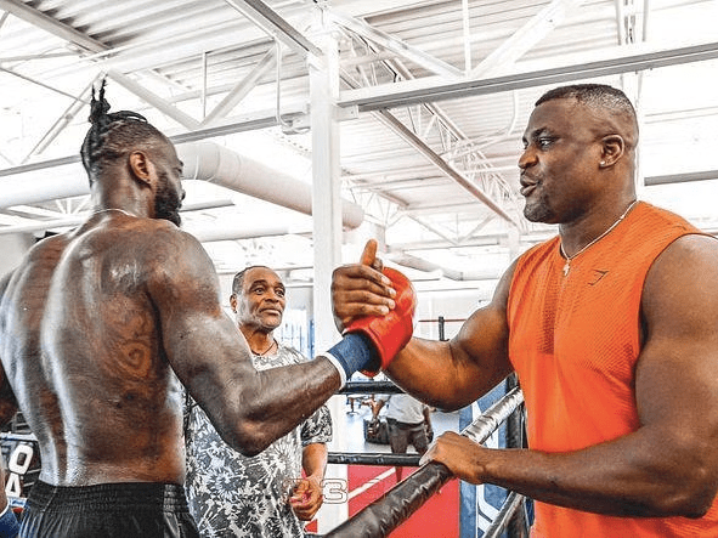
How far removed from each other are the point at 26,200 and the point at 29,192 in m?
0.21

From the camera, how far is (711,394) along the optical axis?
113 cm

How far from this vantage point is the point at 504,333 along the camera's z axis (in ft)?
5.65

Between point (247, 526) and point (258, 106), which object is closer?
point (247, 526)

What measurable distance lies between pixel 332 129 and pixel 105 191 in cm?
279

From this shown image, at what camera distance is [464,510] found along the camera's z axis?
253 cm

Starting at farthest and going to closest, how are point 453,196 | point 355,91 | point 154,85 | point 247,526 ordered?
1. point 453,196
2. point 154,85
3. point 355,91
4. point 247,526

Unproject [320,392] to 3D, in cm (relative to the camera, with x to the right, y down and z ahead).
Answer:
(-9, 29, 156)

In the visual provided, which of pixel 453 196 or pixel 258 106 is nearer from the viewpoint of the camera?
pixel 258 106

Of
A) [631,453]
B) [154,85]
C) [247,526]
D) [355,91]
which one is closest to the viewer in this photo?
[631,453]

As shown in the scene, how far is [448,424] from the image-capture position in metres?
11.9

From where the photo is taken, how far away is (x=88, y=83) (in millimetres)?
5252

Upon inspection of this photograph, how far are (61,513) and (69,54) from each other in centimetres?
428

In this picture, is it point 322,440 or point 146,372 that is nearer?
point 146,372

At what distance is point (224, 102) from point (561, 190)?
3756mm

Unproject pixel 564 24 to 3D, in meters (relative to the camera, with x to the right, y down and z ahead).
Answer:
(1.59, -1.89, 5.12)

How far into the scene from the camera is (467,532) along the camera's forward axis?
8.27 feet

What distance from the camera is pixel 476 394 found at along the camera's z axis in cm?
178

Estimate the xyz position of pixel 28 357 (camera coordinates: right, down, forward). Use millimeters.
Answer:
(-828, 222, 1652)

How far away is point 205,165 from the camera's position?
17.5 ft

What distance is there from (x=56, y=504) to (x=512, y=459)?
1095 millimetres

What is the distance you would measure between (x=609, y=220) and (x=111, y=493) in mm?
1322

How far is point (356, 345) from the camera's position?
159 centimetres
